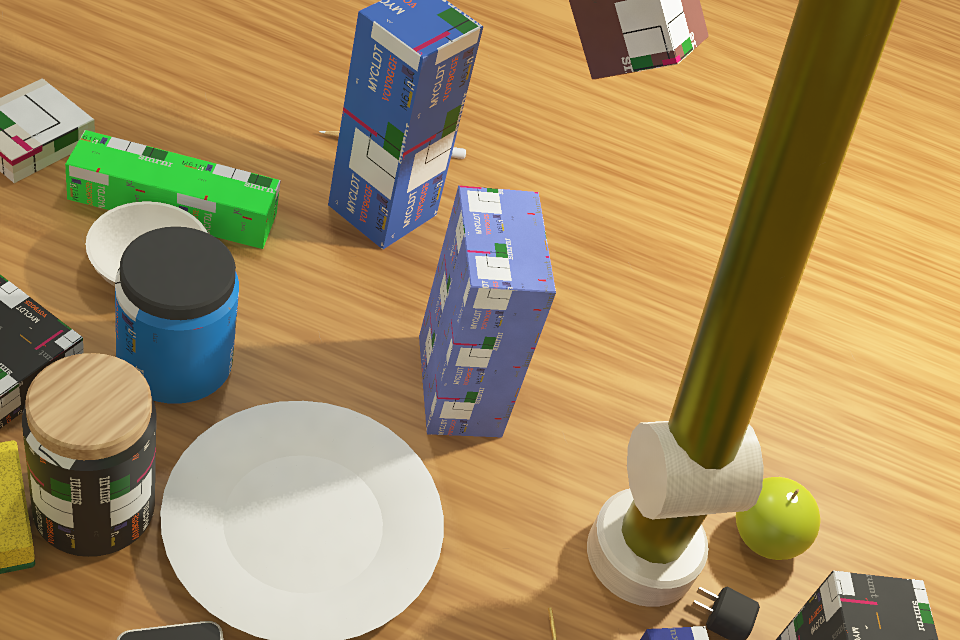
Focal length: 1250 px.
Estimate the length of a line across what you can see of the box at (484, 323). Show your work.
True size ≈ 19.9 cm
Edge pixels: (455, 435), (519, 191)
Apparent size = √((519 − 455)² + (435 − 191)²) = 252 px
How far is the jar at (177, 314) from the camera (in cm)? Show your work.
True size ≈ 13.3 cm
Edge pixels: (177, 226), (177, 403)
Apparent size = 403 − 226 = 177 px
Distance from the camera = focal length × true size / apparent size = 1250 × 13.3 / 177 = 93.9 cm
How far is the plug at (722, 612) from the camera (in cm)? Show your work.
True size ≈ 3.3 cm
Edge pixels: (714, 631), (734, 590)
Apparent size = √((734 − 714)² + (631 − 590)²) = 46 px
Distance from the camera = focal length × true size / apparent size = 1250 × 3.3 / 46 = 89.7 cm
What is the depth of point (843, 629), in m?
0.747
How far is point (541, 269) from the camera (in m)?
0.875
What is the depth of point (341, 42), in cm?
127.7
